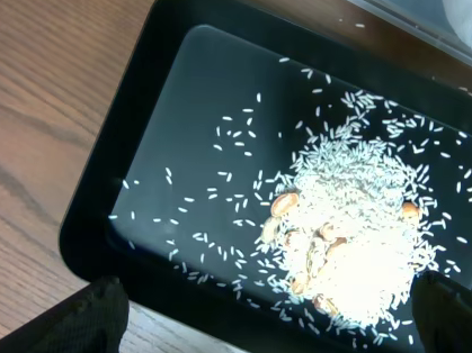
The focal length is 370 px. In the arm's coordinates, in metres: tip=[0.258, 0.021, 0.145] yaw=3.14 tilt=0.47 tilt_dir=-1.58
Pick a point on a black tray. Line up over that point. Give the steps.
Black tray: pixel (213, 43)
Spot straight below the gripper: (263, 215)
Error right in the image ~ -0.034 m
Error up in the image ~ 0.117 m
Image right, in the arm's axes = (cos(yaw), sin(yaw)) = (cos(3.14), sin(3.14)) = (-1.000, 0.002)
Image up, in the arm's axes = (-sin(yaw), cos(yaw)) = (-0.002, -1.000)
Move = error right * image right + error up * image up = -0.034 * (-1.000, 0.002) + 0.117 * (-0.002, -1.000) = (0.034, -0.117) m
New position = tip + move = (0.258, 0.021) + (0.034, -0.117) = (0.292, -0.096) m
Length of the move = sqrt(0.034**2 + (-0.117)**2) = 0.122 m
Already lined up (within 0.02 m)? 0.122 >= 0.02, so no
